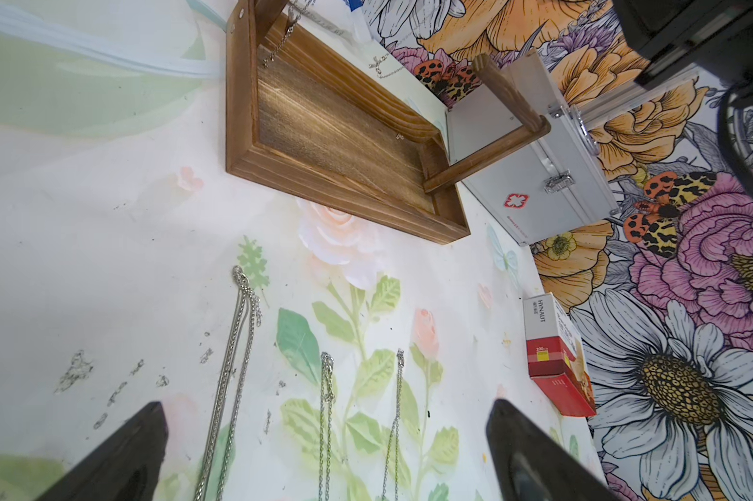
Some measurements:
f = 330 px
Getting the fingertips onto the brown wooden jewelry display stand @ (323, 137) requires moving 8 mm to the left, 23 mm up and 272 mm forward.
